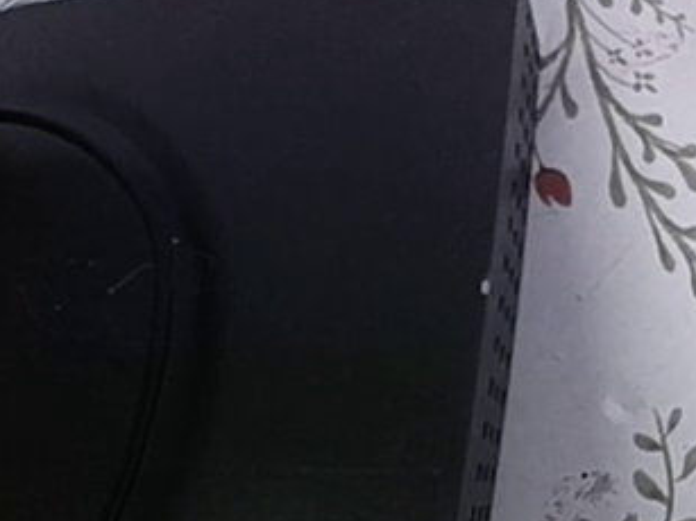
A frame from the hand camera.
Query: Give me the range from the camera to the spot at (685, 98). Measure in inches. A rough figure will do. Digits only.
Result: 4
Query: What's the length of the vector from the spot at (334, 445) to the spot at (540, 46)? Measure in inches. A rough figure will do. Digits only.
Result: 3
Query: nearer the camera? the spot at (540, 46) or the spot at (334, 445)
Result: spot at (334, 445)
Query: What depth does the camera see the spot at (94, 474) at? Measure in inches. A rough figure will do. Digits only.
Result: 3
Query: how far is it the spot at (94, 474) to the spot at (685, 98)
Measure in inches. A rough figure will do. Digits only.
Result: 4
